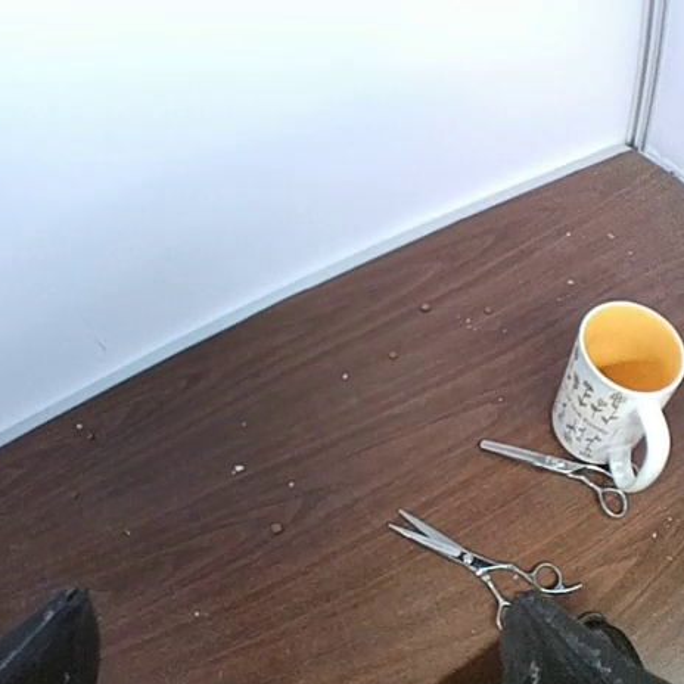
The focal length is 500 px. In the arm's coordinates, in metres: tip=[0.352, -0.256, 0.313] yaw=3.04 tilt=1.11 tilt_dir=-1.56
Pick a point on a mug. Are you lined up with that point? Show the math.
Mug: pixel (625, 369)
Going straight down, the gripper lands at: (388, 678)
Error right in the picture: about 0.226 m
Error up in the picture: about 0.203 m
Picture right, in the arm's axes = (cos(yaw), sin(yaw)) = (cos(3.04), sin(3.04)) = (-0.995, 0.101)
Picture up, in the arm's axes = (-sin(yaw), cos(yaw)) = (-0.101, -0.995)
Move = error right * picture right + error up * picture up = 0.226 * (-0.995, 0.101) + 0.203 * (-0.101, -0.995) = (-0.245, -0.179) m
New position = tip + move = (0.352, -0.256) + (-0.245, -0.179) = (0.107, -0.435) m
Length of the move = sqrt((-0.245)^2 + (-0.179)^2) = 0.303 m
Lined up (within 0.02 m)? 0.303 >= 0.02, so no
